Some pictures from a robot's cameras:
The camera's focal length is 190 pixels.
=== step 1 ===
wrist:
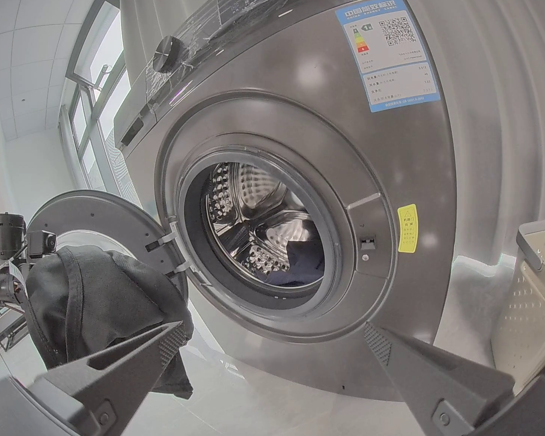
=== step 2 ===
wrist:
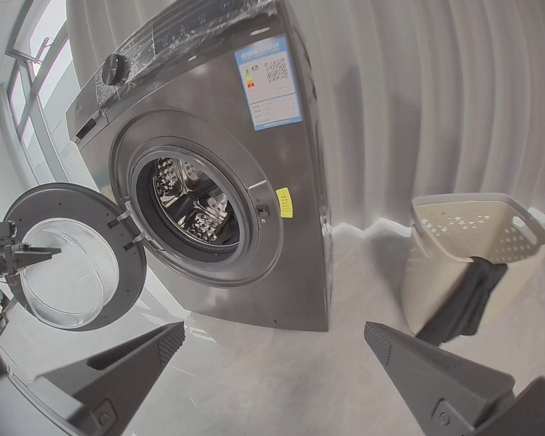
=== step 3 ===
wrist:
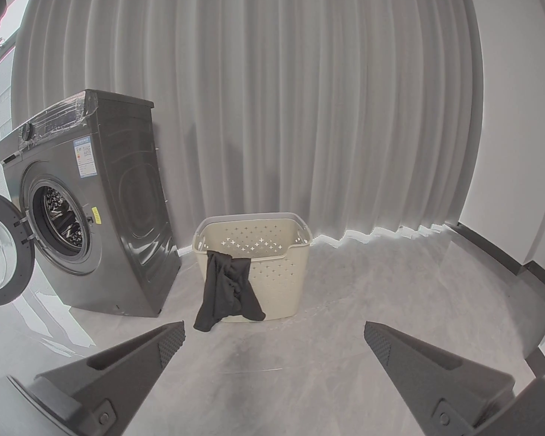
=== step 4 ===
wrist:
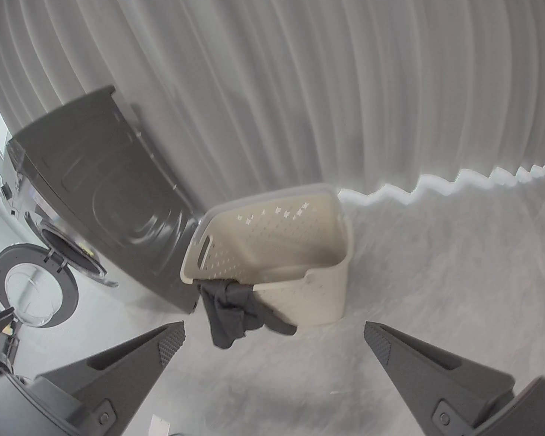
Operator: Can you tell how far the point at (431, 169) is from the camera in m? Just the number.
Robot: 0.737
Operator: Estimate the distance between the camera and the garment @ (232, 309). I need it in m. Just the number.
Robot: 0.387
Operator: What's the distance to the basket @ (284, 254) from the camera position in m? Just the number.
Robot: 0.685
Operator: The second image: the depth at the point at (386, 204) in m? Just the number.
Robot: 0.891
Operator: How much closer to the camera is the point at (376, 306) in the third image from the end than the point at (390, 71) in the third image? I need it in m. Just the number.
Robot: 0.245
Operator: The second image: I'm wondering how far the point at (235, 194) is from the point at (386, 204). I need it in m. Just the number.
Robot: 0.846
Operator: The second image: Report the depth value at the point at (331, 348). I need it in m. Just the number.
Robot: 0.504
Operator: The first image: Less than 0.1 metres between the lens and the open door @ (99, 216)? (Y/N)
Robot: N
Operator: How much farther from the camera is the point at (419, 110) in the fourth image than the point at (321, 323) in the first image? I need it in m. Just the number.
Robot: 0.236
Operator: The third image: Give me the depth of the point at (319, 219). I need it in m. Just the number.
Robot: 1.177
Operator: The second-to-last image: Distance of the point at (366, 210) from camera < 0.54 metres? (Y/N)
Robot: N
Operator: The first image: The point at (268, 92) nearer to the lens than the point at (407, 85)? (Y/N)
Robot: N
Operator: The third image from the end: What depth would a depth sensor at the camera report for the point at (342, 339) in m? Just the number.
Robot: 0.520
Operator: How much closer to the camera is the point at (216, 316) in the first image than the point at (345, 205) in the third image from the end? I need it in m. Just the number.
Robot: 0.462
